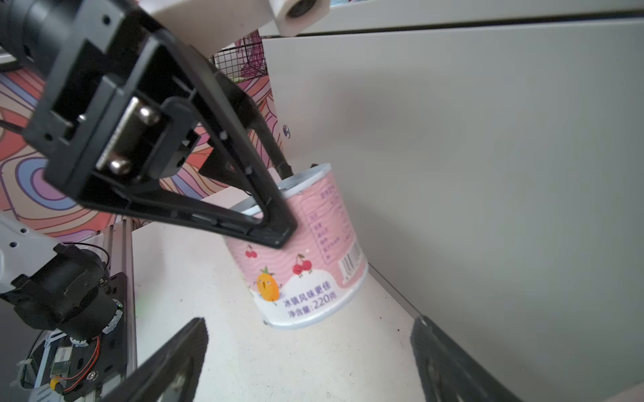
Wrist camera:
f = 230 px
Q: Are the camera and point 543,30 separated by more than 200 mm? (yes/no)
A: no
Q: What depth would a depth sensor at the camera report for point 82,83? Report lengths in mm. Tell me briefly.
A: The depth at point 82,83 is 82 mm.
Q: How far is point 430,71 from me, looking through this camera? Report lengths in mm. Tell me briefly.
A: Point 430,71 appears at a camera distance of 177 mm.
Q: Point 429,86 from point 249,321, distance? Report lengths in mm. Use a full sentence.
A: Point 249,321 lies at a distance from point 429,86 of about 372 mm.
